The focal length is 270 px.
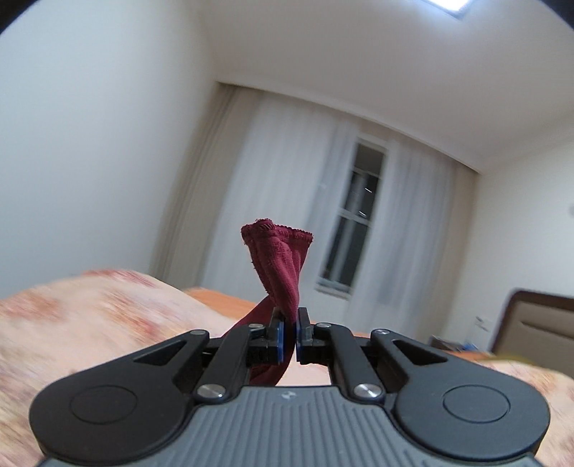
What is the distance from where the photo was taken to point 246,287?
2.58 meters

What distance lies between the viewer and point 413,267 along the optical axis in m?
2.62

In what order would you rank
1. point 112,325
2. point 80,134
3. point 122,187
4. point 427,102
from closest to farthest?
1. point 112,325
2. point 80,134
3. point 122,187
4. point 427,102

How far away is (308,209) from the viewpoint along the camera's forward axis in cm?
261.2

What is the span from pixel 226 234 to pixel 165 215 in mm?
668

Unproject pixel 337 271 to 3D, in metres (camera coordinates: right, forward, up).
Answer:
(0.541, 2.961, -0.254)

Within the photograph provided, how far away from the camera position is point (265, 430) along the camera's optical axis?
48mm

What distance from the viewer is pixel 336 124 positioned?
261.5 centimetres

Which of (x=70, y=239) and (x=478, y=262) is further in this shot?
(x=478, y=262)

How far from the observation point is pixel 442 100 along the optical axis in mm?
1912

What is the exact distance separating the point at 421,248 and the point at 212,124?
2607mm

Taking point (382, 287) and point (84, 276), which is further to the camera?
point (382, 287)

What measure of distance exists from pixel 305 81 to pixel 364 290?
7.350 ft

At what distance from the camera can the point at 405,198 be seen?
2.63 meters

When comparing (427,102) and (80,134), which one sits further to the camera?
(427,102)

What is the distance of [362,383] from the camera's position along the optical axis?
0.208 ft

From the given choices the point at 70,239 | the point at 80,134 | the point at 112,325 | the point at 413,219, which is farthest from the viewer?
the point at 413,219

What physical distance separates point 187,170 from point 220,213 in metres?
0.59

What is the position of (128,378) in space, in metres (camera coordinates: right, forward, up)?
(-0.045, 0.059, -0.036)

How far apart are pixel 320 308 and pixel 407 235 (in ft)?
3.88

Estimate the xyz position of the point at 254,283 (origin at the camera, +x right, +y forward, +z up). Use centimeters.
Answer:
(-34.3, 258.8, -33.4)

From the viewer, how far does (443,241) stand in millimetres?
2616

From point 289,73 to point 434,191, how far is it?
202.3 cm
